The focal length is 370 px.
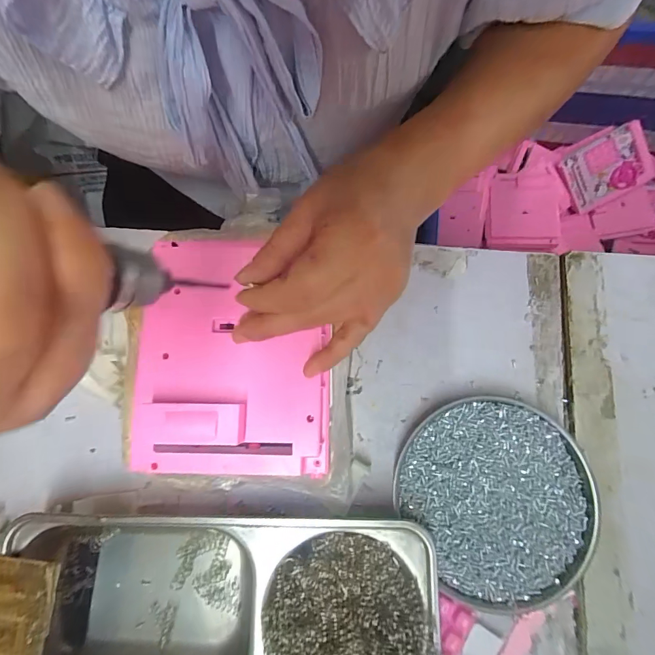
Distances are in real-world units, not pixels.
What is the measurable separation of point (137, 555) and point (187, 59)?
12.52 inches

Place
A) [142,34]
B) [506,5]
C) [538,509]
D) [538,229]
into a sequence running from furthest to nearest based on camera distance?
[538,229] > [538,509] > [506,5] > [142,34]

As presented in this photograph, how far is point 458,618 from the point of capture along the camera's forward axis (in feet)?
0.828

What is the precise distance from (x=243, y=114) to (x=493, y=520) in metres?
0.312

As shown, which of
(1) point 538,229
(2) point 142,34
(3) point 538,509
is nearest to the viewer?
(2) point 142,34

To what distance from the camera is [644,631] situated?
0.249m

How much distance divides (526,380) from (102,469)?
337 mm

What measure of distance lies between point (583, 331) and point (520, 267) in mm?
69

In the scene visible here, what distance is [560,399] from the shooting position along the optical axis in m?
0.285

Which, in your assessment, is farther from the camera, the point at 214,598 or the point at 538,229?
the point at 538,229

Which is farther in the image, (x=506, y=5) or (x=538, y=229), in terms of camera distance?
(x=538, y=229)

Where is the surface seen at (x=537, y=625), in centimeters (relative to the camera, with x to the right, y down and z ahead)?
(14.6, 20.8, 25.5)

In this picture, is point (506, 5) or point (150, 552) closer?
point (506, 5)

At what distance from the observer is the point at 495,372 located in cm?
29.1

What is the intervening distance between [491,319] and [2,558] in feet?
1.256

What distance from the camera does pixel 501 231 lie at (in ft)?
2.359

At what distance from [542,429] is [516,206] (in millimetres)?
601

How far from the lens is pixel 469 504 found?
257mm

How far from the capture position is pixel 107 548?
26.9 centimetres

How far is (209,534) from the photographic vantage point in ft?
0.880

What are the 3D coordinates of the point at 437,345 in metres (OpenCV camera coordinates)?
(0.090, 0.015, 0.297)

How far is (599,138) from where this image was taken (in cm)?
76.1

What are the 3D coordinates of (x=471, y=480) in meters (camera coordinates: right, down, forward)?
(0.102, 0.109, 0.260)
